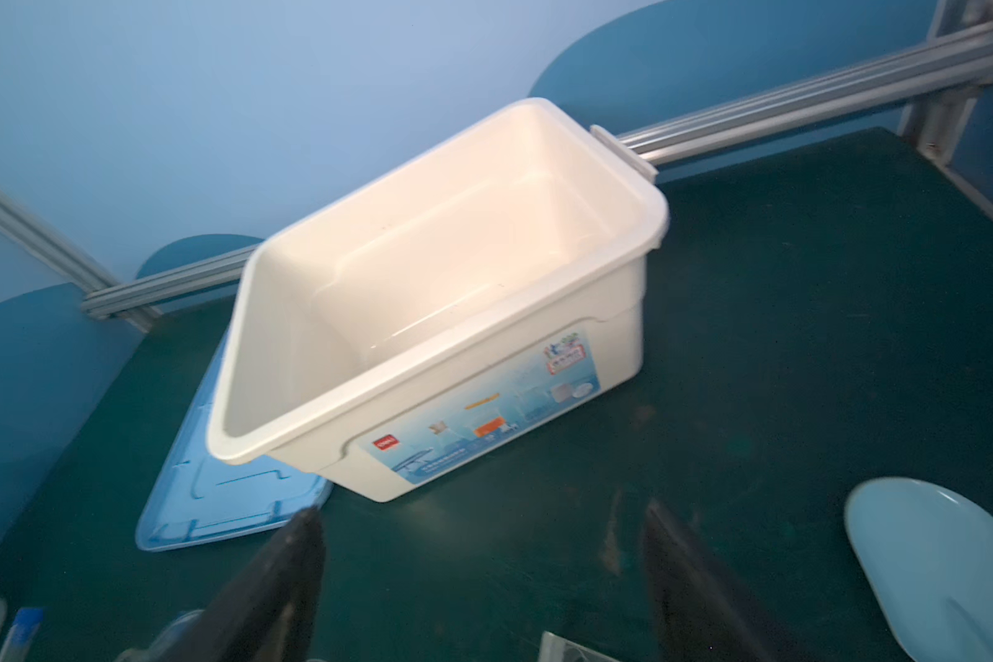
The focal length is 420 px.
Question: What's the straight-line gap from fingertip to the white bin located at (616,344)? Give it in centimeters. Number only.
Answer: 25.1

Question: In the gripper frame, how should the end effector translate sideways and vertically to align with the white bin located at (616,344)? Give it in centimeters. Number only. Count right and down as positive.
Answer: [11.3, 9.4]

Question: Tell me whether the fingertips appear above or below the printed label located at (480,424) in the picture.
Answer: below

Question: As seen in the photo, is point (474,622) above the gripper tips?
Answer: no

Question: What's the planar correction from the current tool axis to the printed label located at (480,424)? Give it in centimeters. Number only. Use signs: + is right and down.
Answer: [0.9, 15.4]

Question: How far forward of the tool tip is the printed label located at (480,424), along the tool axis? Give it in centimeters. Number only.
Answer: 18.9

